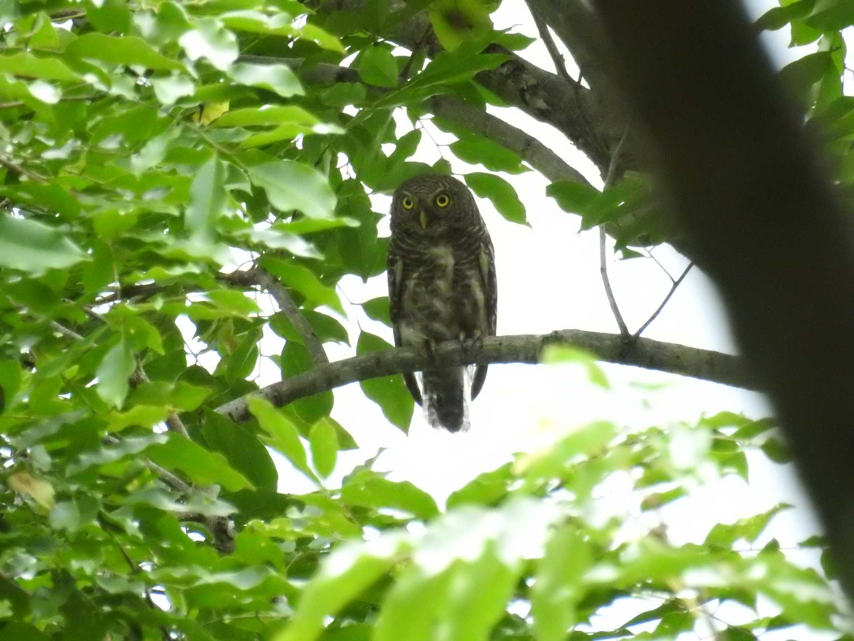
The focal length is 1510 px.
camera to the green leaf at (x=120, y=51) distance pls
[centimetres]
About 102.3cm.

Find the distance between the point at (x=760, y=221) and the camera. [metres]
About 0.766m.

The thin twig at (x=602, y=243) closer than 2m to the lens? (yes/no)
Yes.

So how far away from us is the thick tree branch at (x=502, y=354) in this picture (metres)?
About 1.499m.

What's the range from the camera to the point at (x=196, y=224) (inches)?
About 40.2in.

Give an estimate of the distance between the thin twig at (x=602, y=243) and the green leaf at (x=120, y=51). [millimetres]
About 483mm.

